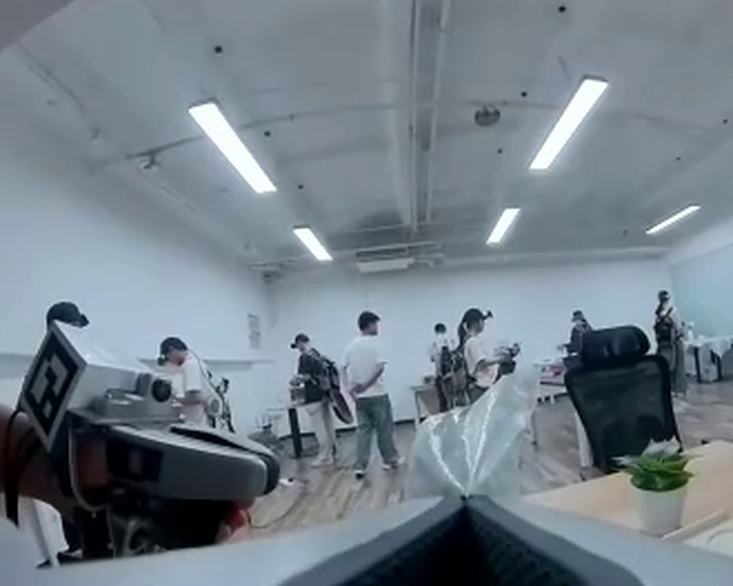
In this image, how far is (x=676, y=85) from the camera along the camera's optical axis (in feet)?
7.642

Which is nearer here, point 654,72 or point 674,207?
point 654,72

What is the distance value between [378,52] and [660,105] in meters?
3.167

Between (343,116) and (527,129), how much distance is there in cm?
205.6

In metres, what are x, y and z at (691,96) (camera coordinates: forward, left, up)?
(2.390, -3.410, 2.411)

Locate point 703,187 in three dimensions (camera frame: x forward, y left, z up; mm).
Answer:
(3896, -5628, 2097)

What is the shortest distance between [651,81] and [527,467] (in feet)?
13.728

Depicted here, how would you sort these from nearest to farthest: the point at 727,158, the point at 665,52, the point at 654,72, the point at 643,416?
the point at 643,416 < the point at 665,52 < the point at 654,72 < the point at 727,158

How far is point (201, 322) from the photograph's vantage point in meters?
4.425

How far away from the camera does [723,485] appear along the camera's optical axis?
0.385m

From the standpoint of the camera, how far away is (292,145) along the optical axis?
3.494 meters

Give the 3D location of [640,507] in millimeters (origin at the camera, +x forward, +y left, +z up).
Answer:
(384, -459, -377)

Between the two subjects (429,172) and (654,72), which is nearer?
(654,72)

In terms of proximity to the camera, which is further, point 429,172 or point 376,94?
point 429,172

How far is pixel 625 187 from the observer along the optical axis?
14.156 feet

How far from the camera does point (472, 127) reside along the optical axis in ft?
11.216

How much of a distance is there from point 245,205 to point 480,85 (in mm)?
3187

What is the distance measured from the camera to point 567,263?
196.10 inches

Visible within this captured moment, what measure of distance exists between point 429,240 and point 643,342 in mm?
4434

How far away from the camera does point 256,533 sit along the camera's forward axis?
2216 mm

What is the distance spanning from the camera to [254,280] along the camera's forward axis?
19.640 feet

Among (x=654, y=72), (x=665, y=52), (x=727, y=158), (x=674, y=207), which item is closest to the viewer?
(x=665, y=52)

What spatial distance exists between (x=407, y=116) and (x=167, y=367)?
124.92 inches
